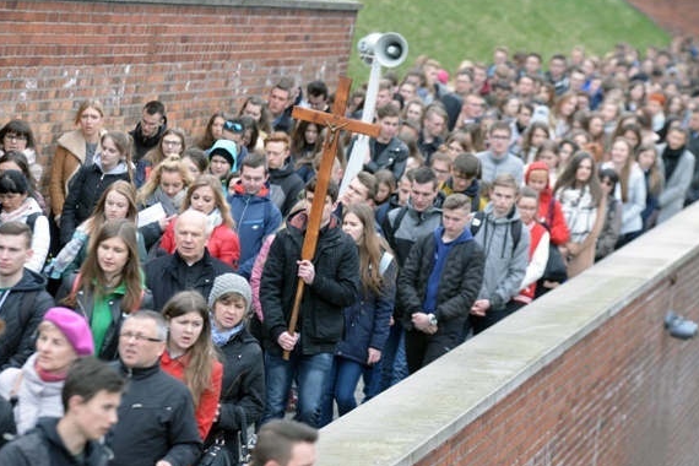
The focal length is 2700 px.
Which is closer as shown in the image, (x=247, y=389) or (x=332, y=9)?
(x=247, y=389)

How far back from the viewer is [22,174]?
15.7 metres

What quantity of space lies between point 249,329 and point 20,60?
3234 millimetres

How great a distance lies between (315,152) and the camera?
22403 millimetres

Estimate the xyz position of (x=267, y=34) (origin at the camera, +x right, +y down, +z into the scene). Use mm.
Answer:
(-776, -1886, 25739)

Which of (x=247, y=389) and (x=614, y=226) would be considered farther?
(x=614, y=226)

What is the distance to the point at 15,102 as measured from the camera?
736 inches

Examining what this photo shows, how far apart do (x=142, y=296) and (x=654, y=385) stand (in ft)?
38.6

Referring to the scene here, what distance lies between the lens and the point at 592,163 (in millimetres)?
23496

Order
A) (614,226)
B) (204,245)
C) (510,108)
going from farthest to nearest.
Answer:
1. (510,108)
2. (614,226)
3. (204,245)

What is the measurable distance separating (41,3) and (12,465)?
9.81 meters

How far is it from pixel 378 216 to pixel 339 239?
4025mm

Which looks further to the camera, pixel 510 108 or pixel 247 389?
pixel 510 108

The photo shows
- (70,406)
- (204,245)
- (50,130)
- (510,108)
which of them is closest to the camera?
(70,406)

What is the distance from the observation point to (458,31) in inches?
2040

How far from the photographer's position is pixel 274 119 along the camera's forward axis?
2404cm

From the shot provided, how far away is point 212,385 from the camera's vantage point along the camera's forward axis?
12387mm

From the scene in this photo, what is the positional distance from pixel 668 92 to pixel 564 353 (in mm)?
21852

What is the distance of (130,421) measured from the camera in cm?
1134

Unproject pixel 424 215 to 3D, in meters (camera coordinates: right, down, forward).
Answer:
(0.53, -0.13, 19.02)

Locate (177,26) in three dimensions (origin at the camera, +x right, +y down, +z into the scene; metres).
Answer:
(-1.43, -1.72, 22.45)

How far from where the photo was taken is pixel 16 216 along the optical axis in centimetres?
1544

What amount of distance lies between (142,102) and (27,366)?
11.4 meters
